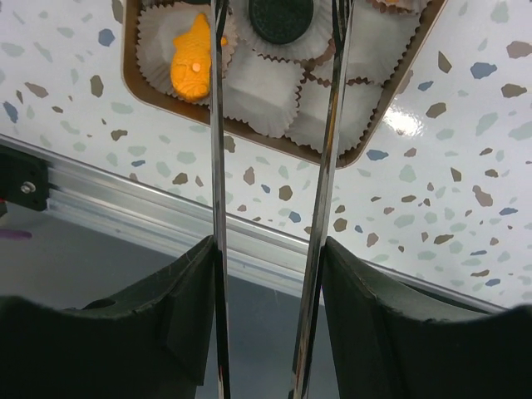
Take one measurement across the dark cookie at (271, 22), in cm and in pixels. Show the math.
Actual span ≈ 4.3 cm
Edges: (250, 22), (310, 22)
Span in the image = 310 − 250 = 60 px
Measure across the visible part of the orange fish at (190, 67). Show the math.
Actual span ≈ 5.4 cm
Edges: (190, 28), (190, 102)
Span in the image = 102 − 28 = 74 px
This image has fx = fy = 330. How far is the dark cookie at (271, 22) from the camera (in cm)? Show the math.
Distance = focal length × actual span ÷ span in the image = 330 × 4.3 ÷ 60 = 23.6 cm
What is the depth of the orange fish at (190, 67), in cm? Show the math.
Distance = focal length × actual span ÷ span in the image = 330 × 5.4 ÷ 74 = 24.1 cm
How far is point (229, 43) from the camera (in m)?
0.237
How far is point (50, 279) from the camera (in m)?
0.463
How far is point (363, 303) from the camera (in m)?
0.081
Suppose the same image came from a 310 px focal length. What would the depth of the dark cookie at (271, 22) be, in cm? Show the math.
Distance = focal length × actual span ÷ span in the image = 310 × 4.3 ÷ 60 = 22.2 cm
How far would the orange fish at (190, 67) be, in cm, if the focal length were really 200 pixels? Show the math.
Distance = focal length × actual span ÷ span in the image = 200 × 5.4 ÷ 74 = 14.6 cm
